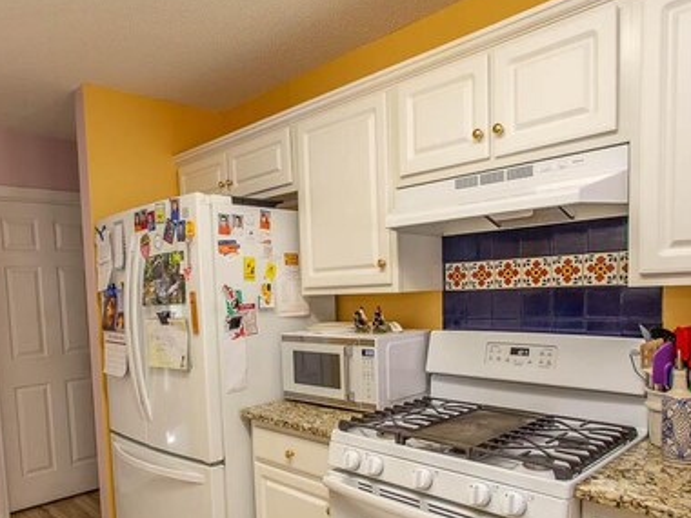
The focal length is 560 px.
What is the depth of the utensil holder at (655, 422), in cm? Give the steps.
Edges: (654, 390), (652, 444)
True span ≈ 14.6 cm
Span in pixels = √((654 − 652)² + (444 − 390)²) = 54 px
Distance = focal length × true span / span in pixels = 560 × 14.6 / 54 = 151.4 cm
